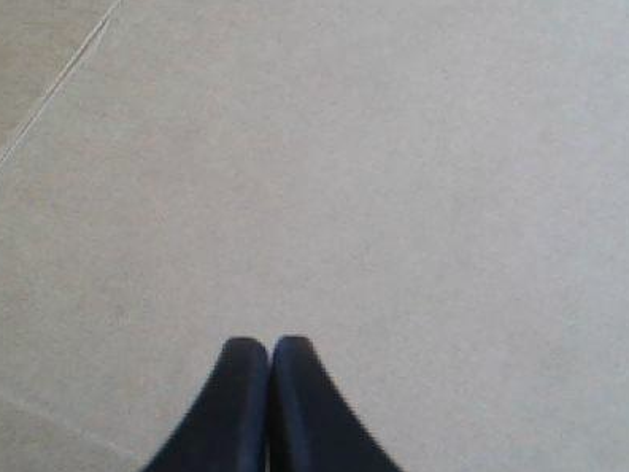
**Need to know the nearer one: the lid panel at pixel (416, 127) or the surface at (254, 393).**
surface at (254, 393)

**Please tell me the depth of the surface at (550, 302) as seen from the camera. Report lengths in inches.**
10.7

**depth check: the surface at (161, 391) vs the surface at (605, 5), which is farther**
surface at (605, 5)

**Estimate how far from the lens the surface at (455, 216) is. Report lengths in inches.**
11.3

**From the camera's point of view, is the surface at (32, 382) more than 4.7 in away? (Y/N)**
Y

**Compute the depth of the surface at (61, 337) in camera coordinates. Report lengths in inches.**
10.1

